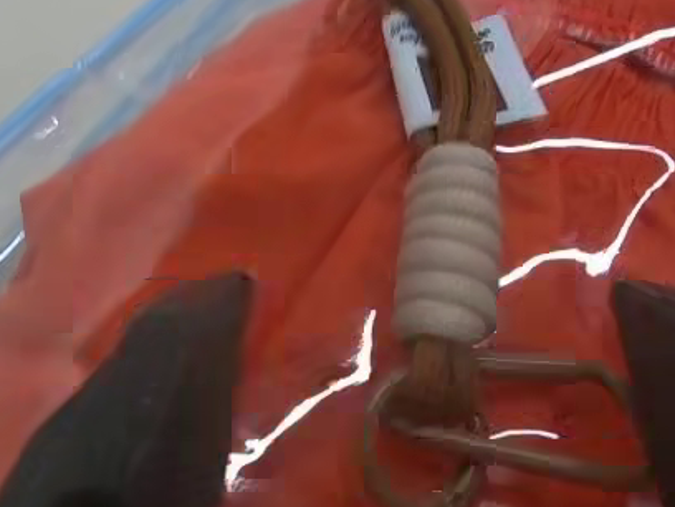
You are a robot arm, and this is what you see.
| pixel x=493, y=249 distance from viewpoint | 10 centimetres |
| pixel x=222, y=151 z-depth | 12 centimetres |
| range to the cream wrapped knot located at x=454, y=241 | 10 centimetres |
| pixel x=588, y=199 camera range | 11 centimetres |
| front-most of pixel x=212, y=305, pixel x=306, y=15 | Pixel x=212, y=305 |
| depth of pixel x=508, y=0 | 14 centimetres |
